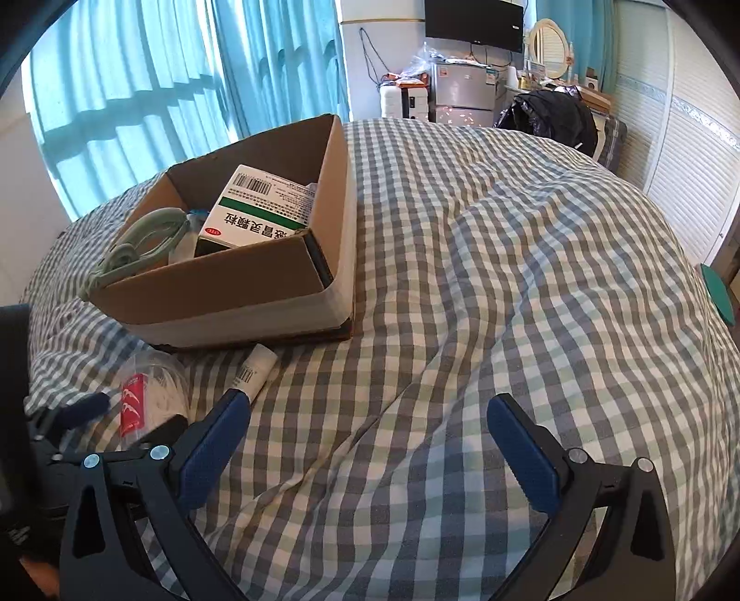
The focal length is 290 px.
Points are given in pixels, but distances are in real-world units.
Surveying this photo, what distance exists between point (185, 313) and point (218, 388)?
0.07 metres

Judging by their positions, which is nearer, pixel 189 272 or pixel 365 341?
pixel 189 272

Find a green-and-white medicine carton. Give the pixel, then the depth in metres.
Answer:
(259, 209), 0.156 metres

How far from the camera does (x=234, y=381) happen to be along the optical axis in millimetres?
187

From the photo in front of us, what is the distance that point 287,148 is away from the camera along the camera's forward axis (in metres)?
0.25

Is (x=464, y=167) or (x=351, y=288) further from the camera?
(x=464, y=167)

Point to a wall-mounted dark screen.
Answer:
(474, 18)

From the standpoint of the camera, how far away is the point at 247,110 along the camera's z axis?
1629 mm

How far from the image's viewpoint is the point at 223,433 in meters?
0.08

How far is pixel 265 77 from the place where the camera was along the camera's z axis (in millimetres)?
1470

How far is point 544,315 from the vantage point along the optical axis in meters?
0.17

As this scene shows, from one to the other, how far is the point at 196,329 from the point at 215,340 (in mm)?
19

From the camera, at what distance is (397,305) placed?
0.22 metres

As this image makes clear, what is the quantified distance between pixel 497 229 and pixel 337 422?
0.23 metres

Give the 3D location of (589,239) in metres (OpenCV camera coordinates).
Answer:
(0.194, -0.063, 0.190)

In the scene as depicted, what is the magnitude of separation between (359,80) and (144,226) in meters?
2.05

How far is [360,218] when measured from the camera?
29.1 centimetres

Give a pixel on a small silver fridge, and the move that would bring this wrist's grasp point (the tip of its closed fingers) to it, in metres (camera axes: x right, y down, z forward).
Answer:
(463, 95), offset (0.566, -1.349, 1.173)

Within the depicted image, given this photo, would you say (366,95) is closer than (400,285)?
No

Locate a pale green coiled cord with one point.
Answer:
(139, 240)

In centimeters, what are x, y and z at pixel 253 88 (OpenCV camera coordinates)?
(-86.0, -165.2, 149.9)
